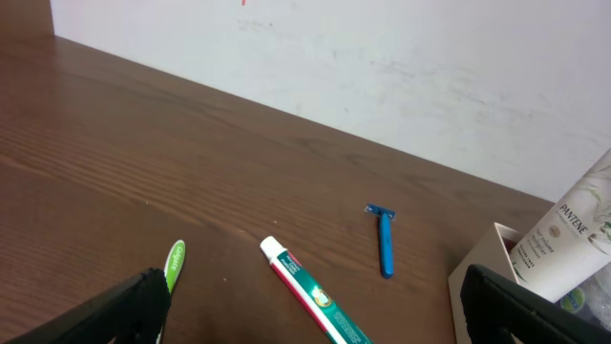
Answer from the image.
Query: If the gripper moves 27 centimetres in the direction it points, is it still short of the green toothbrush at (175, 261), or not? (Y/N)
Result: N
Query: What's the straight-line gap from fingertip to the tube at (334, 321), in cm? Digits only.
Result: 18.3
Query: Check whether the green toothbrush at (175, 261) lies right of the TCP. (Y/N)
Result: N
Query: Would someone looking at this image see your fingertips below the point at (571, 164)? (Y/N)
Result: Y
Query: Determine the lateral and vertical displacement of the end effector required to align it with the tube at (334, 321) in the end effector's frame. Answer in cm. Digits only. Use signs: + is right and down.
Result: [2.2, 14.9]
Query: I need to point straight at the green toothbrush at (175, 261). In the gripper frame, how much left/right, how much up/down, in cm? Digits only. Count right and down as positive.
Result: [-11.2, 11.0]
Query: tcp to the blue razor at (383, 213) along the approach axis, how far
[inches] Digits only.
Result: 10.7
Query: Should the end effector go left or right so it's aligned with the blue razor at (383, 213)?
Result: right
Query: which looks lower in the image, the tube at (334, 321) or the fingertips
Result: the tube at (334, 321)
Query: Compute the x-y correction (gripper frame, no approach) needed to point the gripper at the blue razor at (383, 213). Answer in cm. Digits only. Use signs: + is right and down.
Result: [9.8, 15.5]
